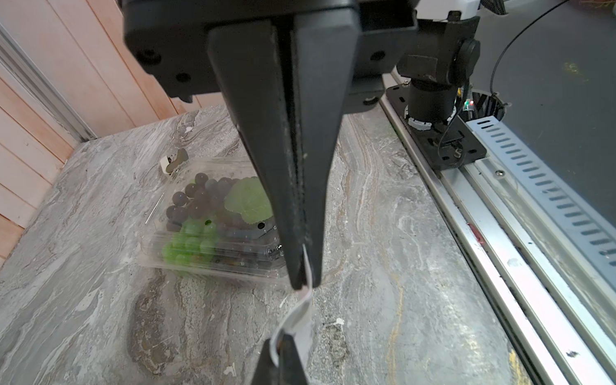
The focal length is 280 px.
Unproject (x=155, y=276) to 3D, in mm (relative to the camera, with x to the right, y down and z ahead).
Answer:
(-211, 109, 361)

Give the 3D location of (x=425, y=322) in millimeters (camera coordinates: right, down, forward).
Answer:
(110, 116, 278)

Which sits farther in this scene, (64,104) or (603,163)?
(64,104)

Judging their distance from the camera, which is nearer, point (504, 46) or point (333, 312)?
point (333, 312)

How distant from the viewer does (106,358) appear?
0.30 meters

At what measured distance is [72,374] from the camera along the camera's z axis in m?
0.30

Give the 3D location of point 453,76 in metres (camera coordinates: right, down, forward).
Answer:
(0.171, -0.129, 0.350)

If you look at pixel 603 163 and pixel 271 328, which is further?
pixel 603 163

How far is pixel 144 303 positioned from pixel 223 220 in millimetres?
156

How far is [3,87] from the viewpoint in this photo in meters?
0.51

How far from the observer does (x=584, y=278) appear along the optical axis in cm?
28.2

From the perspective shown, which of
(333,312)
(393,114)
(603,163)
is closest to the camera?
(333,312)

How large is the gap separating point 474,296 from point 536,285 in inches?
2.21

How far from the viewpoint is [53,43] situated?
0.54 metres

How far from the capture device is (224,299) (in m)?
0.33

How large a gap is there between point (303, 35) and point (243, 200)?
0.859ft

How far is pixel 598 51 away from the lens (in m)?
0.47

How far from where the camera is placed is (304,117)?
78 millimetres

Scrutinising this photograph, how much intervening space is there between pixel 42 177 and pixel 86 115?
18.7cm

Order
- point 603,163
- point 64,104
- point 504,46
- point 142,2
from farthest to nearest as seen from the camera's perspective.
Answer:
point 64,104 > point 504,46 > point 603,163 > point 142,2

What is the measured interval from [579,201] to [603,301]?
10.5 cm

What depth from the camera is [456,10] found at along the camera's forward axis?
30.3cm

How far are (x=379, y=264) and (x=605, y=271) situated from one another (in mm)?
195
